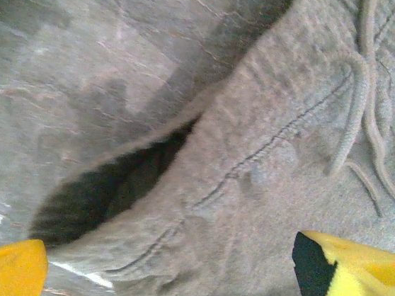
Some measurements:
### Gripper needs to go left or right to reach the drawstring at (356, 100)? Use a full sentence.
Relative to my fingers, the drawstring at (356, 100) is on my right.

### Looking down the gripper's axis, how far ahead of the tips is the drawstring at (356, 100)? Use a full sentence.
Along where the gripper points, the separation between its tips and the drawstring at (356, 100) is 11.2 centimetres.

